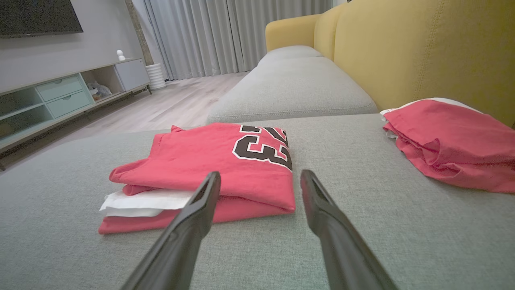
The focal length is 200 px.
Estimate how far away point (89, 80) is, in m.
2.204
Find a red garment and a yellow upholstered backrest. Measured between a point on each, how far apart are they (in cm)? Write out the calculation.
Red garment: at (238, 150), depth ≈ 23.2 cm
Yellow upholstered backrest: at (423, 48), depth ≈ 45.0 cm
Difference in the image plane ≈ 48.4 cm
Depth difference = 45.0 − 23.2 = 21.8 cm
Distance = √(difference in the image plane² + depth difference²) = √(48.4² + 21.8²) = 53.1 cm
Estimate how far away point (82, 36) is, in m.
2.137
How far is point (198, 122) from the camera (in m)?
1.579
